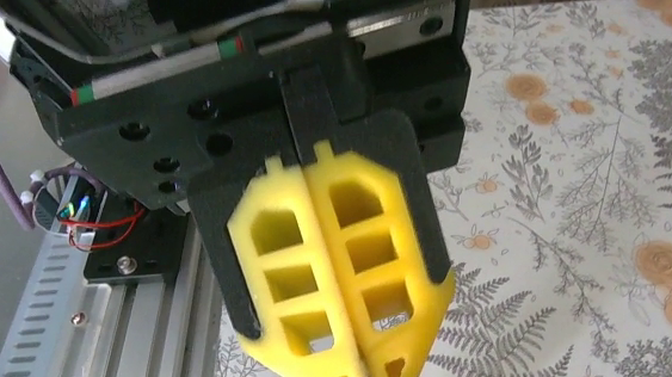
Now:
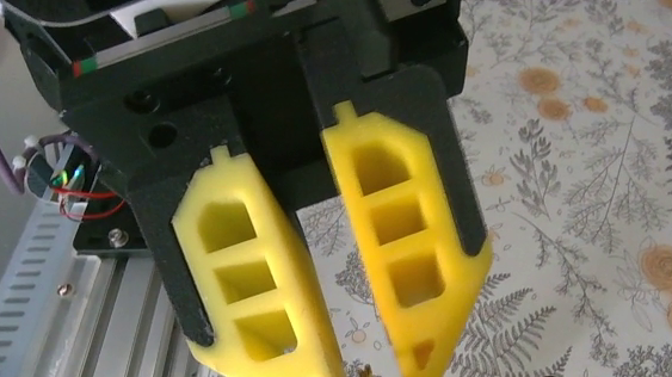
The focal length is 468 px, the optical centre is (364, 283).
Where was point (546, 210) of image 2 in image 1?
[540, 213]
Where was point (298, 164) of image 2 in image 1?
moved
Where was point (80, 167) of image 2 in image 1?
[86, 198]
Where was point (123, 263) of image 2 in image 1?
[133, 289]
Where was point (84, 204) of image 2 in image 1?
[91, 234]
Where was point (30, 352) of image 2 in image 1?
out of view
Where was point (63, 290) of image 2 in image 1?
[77, 319]
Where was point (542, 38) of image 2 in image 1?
[526, 45]
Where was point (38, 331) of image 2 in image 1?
[55, 360]
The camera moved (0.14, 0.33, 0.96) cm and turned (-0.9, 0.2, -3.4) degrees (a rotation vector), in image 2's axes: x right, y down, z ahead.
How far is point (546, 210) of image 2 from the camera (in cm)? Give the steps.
In image 1: (540, 213)
Lens distortion: small
Corrected for the turn = (540, 213) rotated by (0.9, -0.2, 3.4) degrees = (543, 216)
Parallax in y = 216 - 210 = 6 px, too small to triangulate
Depth ~ 35.4 cm
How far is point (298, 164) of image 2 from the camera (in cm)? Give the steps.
In image 1: it moved, so can't triangulate
Depth ~ 13.4 cm
